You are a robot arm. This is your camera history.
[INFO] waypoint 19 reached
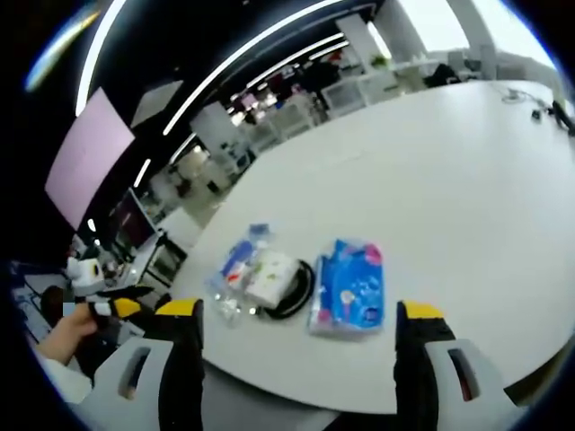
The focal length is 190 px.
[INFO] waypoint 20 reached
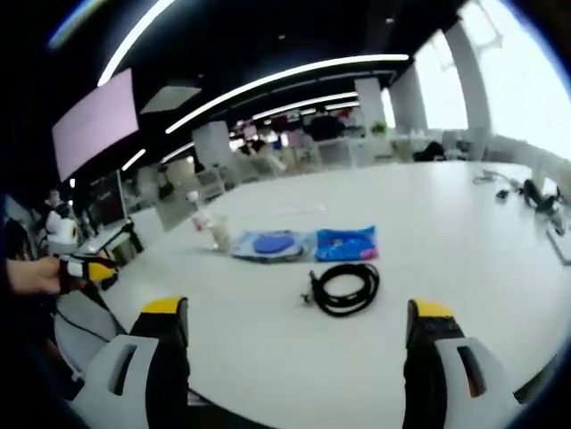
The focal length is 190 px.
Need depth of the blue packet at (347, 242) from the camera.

389 millimeters

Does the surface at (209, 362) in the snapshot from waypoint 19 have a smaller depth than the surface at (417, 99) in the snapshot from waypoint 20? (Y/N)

Y

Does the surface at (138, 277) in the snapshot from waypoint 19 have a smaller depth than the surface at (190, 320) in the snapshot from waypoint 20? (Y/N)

N

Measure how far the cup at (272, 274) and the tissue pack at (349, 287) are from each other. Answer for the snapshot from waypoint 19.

112 millimeters

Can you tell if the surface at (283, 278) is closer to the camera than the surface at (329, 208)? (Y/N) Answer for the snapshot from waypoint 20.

Y

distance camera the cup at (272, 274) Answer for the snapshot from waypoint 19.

271 millimeters

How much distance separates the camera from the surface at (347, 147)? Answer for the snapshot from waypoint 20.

2133 millimeters

